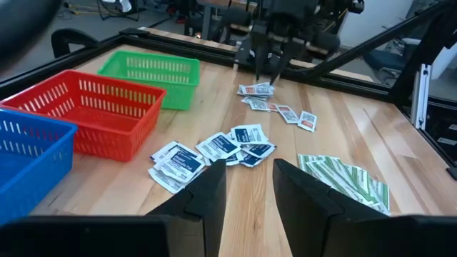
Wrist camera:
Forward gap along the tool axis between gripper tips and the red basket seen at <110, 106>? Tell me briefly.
24.6 cm from the fingertips.
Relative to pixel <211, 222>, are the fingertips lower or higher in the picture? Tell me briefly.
In the picture, the fingertips appear higher than pixel <211, 222>.
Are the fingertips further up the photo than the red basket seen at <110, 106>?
No.
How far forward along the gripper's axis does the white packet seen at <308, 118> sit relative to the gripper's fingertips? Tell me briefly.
About 33.7 cm along the axis.
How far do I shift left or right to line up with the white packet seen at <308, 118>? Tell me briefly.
Close to 14.2 cm to the right.
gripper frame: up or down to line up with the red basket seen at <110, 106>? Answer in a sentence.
You'd move down.
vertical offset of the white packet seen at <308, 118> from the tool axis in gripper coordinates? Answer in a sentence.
The gripper should go 7.7 cm down.
